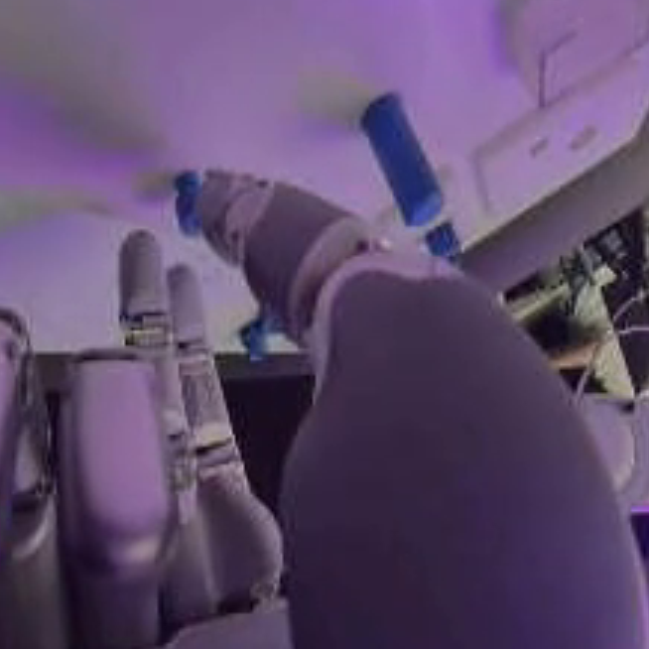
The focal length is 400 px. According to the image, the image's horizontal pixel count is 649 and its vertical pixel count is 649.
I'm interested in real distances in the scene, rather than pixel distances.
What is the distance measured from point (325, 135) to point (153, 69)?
0.077 m

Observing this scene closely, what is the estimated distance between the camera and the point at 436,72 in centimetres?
15.5

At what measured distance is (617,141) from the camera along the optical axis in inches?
11.59

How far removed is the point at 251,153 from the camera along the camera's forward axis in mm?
152

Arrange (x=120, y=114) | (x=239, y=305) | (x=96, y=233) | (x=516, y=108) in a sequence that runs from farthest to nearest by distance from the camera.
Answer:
(x=239, y=305)
(x=516, y=108)
(x=96, y=233)
(x=120, y=114)

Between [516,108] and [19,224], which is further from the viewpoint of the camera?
[516,108]

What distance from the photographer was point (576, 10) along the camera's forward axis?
0.412ft

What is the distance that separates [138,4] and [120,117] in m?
0.033

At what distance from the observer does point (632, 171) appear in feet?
1.321

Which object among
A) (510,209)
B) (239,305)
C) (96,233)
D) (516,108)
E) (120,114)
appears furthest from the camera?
(510,209)

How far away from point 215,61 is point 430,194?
0.077 m

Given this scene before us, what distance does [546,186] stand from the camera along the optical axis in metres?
0.310

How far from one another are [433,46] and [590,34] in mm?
71

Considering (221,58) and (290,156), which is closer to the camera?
(221,58)

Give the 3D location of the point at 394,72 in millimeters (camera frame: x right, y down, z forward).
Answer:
(28, -79, 147)

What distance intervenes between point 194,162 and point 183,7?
5.5cm

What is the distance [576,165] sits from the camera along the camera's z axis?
0.970 ft

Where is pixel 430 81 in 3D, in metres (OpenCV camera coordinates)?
(0.046, -0.083, 0.158)

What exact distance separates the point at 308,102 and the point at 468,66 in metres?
0.074

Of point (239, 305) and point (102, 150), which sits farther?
point (239, 305)

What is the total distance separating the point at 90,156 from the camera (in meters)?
0.116

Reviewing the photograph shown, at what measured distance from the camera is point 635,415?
358mm

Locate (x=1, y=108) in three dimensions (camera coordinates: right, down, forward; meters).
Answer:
(-0.089, -0.052, 0.084)
